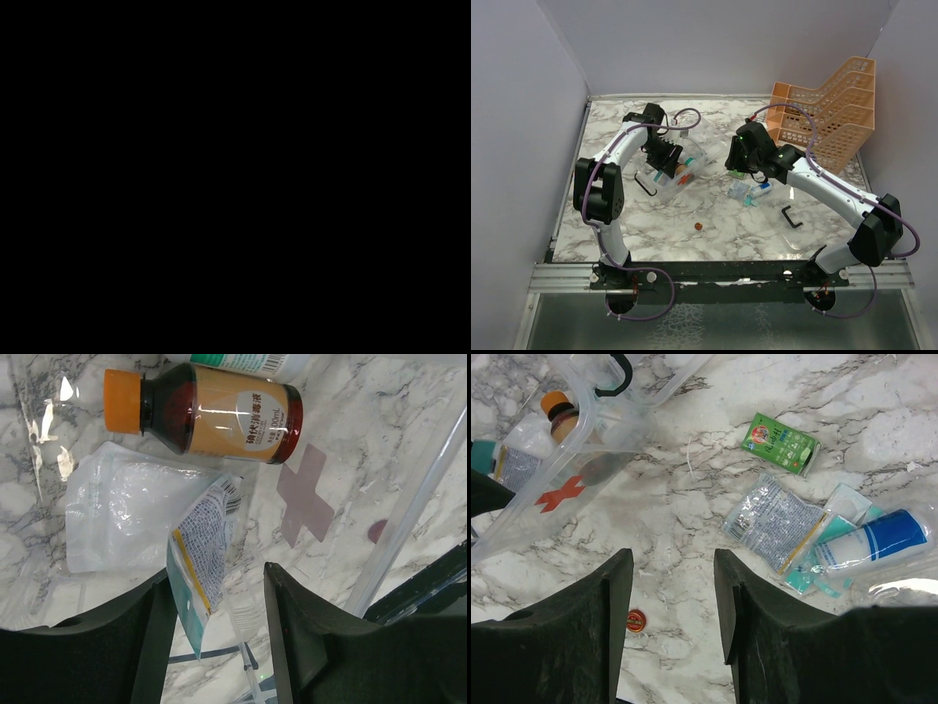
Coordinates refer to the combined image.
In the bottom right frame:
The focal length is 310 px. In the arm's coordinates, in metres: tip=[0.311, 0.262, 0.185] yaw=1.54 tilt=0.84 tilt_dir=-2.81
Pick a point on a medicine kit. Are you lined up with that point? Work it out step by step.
Medicine kit: pixel (520, 522)
Going straight down, the gripper lands at: (737, 518)
Gap right in the picture ~ -0.178 m
Gap up in the picture ~ 0.000 m
Picture right, in the arm's axes = (cos(yaw), sin(yaw)) = (cos(1.54), sin(1.54)) = (0.031, 1.000)
Picture up, in the arm's axes = (-sin(yaw), cos(yaw)) = (-1.000, 0.031)
Move = gap right * picture right + gap up * picture up = -0.178 * (0.031, 1.000) + 0.000 * (-1.000, 0.031) = (-0.006, -0.178) m
Goal = tip + move = (0.311, 0.262) + (-0.006, -0.178) = (0.305, 0.084) m
Distance to move = sqrt((-0.006)**2 + (-0.178)**2) = 0.178 m
Lined up (within 0.02 m)? 0.178 >= 0.02, so no
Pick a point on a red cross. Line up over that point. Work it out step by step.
Red cross: pixel (560, 493)
Going straight down, the gripper lands at: (737, 518)
Gap right in the picture ~ -0.158 m
Gap up in the picture ~ 0.024 m
Picture right, in the arm's axes = (cos(yaw), sin(yaw)) = (cos(1.54), sin(1.54)) = (0.031, 1.000)
Picture up, in the arm's axes = (-sin(yaw), cos(yaw)) = (-1.000, 0.031)
Move = gap right * picture right + gap up * picture up = -0.158 * (0.031, 1.000) + 0.024 * (-1.000, 0.031) = (-0.029, -0.157) m
Goal = tip + move = (0.311, 0.262) + (-0.029, -0.157) = (0.282, 0.105) m
Distance to move = sqrt((-0.029)**2 + (-0.157)**2) = 0.160 m
Lined up before moving (within 0.02 m)? 0.160 >= 0.02, so no
